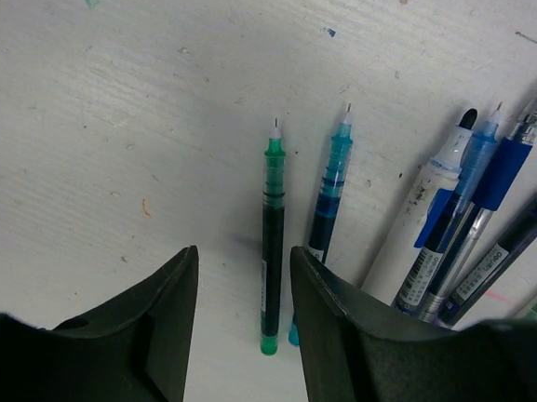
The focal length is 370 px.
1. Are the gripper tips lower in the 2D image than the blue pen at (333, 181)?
Yes.
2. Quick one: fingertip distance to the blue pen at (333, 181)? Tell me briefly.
Roughly 4.5 cm.
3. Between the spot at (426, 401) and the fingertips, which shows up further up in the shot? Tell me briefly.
The fingertips are further up in the shot.
